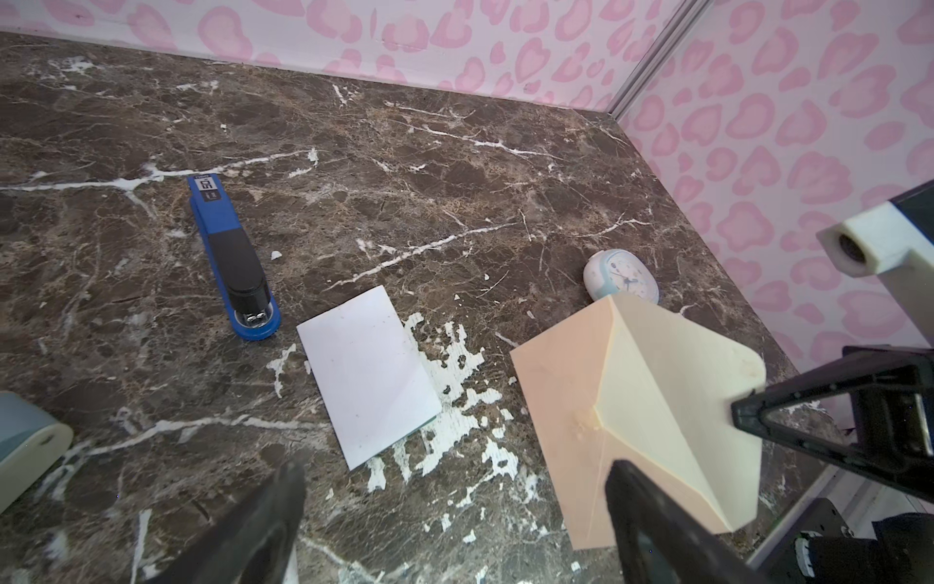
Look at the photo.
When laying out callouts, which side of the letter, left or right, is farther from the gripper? left
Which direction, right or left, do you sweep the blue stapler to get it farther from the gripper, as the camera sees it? left
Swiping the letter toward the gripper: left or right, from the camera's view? right
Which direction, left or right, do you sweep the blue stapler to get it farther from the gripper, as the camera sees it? left
